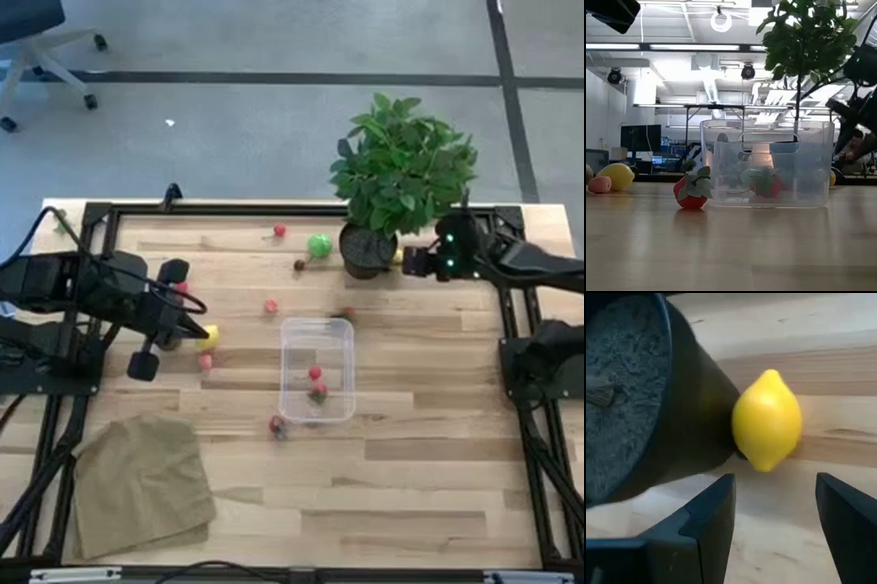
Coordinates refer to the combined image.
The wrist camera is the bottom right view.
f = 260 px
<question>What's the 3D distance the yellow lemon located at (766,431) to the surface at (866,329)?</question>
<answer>roughly 0.097 m</answer>
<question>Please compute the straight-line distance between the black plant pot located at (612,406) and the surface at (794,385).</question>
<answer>roughly 0.117 m</answer>
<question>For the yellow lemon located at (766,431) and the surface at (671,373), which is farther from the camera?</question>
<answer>the yellow lemon located at (766,431)</answer>
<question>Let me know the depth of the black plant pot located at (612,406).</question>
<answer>roughly 0.147 m</answer>
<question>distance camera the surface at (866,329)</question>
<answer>roughly 0.164 m</answer>
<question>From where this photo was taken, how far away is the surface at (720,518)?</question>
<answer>roughly 0.078 m</answer>
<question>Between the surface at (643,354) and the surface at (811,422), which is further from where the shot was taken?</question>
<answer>the surface at (811,422)</answer>
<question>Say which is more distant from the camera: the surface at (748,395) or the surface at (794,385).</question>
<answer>the surface at (794,385)</answer>
